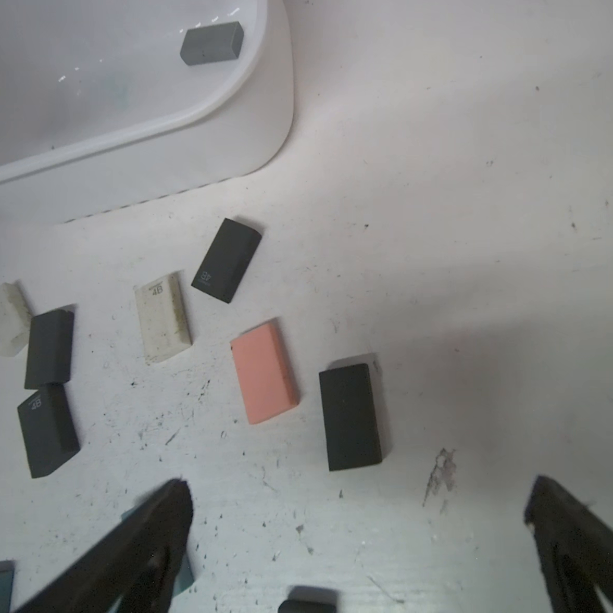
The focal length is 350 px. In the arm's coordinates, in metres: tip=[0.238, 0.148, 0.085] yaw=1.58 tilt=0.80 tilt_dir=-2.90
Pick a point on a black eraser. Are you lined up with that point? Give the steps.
Black eraser: pixel (236, 240)
Spot straight below the gripper: (397, 462)
Offset right in the picture ≈ -0.094 m
Offset up in the picture ≈ 0.114 m
Picture right, in the arm's axes = (cos(yaw), sin(yaw)) = (cos(1.58), sin(1.58)) = (-0.009, 1.000)
Picture up, in the arm's axes = (-sin(yaw), cos(yaw)) = (-1.000, -0.009)
Move = offset right × picture right + offset up × picture up = -0.094 × (-0.009, 1.000) + 0.114 × (-1.000, -0.009) = (-0.113, -0.095) m
New position = tip + move = (0.238, 0.148) + (-0.113, -0.095) = (0.125, 0.053) m
Length of the move = √((-0.113)² + (-0.095)²) = 0.148 m
Lined up (within 0.02 m)? 0.148 ≥ 0.02, so no
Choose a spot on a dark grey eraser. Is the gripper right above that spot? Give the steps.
Dark grey eraser: pixel (212, 43)
Spot straight below the gripper: (397, 462)
Offset right in the picture ≈ -0.130 m
Offset up in the picture ≈ 0.266 m
Picture right, in the arm's axes = (cos(yaw), sin(yaw)) = (cos(1.58), sin(1.58)) = (-0.009, 1.000)
Picture up, in the arm's axes = (-sin(yaw), cos(yaw)) = (-1.000, -0.009)
Move = offset right × picture right + offset up × picture up = -0.130 × (-0.009, 1.000) + 0.266 × (-1.000, -0.009) = (-0.265, -0.132) m
New position = tip + move = (0.238, 0.148) + (-0.265, -0.132) = (-0.027, 0.016) m
Length of the move = √((-0.265)² + (-0.132)²) = 0.296 m
Lined up (within 0.02 m)? 0.296 ≥ 0.02, so no
